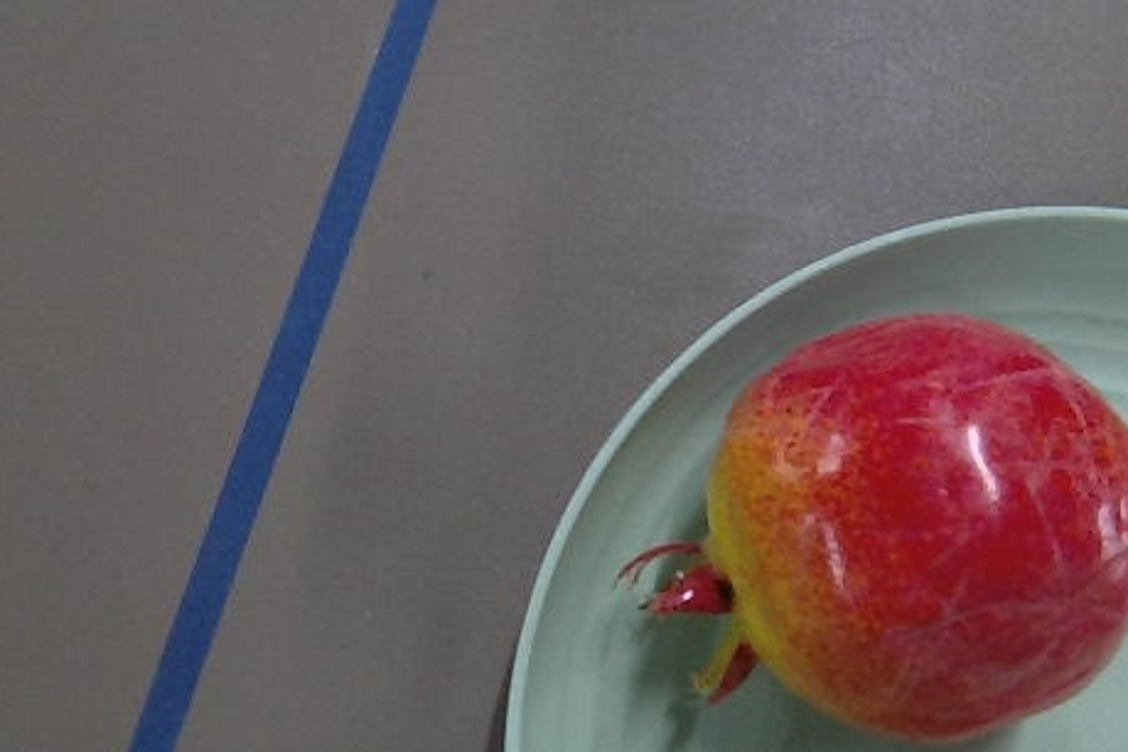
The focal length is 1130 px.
Looking at the picture, what's the actual width of the fruit at <932, 500>?
a: 0.04 m
b: 0.08 m
c: 0.15 m
Answer:
b: 0.08 m
i need the depth for the fruit at <932, 500>
a: 0.18 m
b: 0.49 m
c: 0.11 m
d: 0.30 m
Answer:
a: 0.18 m
